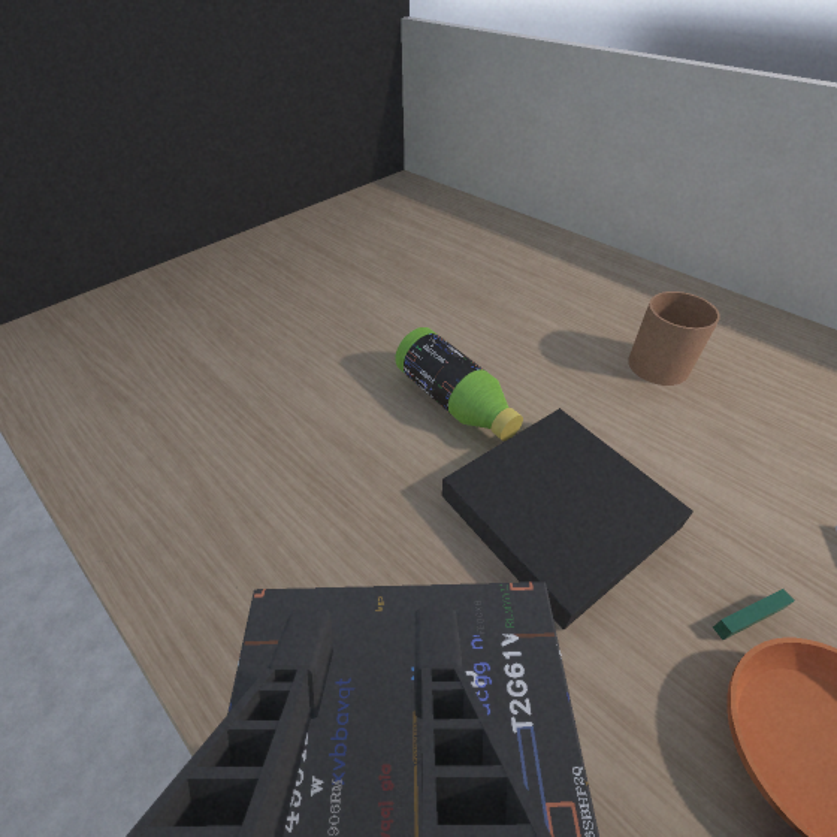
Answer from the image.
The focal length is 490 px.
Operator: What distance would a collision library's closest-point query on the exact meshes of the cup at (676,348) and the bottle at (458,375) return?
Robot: 0.175 metres
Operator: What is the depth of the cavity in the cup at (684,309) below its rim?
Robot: 0.075 metres
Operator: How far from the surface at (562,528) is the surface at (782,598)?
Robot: 0.166 metres
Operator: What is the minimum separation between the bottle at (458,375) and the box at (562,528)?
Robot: 0.007 metres
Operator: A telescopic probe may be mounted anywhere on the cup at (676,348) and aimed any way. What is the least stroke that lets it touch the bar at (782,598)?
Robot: 0.243 metres
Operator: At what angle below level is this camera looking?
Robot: 47 deg
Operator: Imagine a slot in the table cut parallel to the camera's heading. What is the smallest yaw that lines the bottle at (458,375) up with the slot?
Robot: 37 deg
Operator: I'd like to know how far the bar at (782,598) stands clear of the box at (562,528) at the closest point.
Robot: 0.064 metres
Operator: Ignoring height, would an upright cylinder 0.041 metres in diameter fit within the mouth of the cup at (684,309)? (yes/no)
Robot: Yes
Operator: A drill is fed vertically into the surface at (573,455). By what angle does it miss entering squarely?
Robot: 0 deg
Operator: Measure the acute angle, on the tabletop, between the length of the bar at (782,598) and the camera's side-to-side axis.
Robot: 22 deg
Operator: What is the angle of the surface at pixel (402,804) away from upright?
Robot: 90 deg
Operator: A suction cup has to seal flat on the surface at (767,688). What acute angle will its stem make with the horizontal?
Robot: 90 deg
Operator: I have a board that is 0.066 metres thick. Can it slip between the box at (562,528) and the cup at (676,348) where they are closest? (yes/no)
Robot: Yes
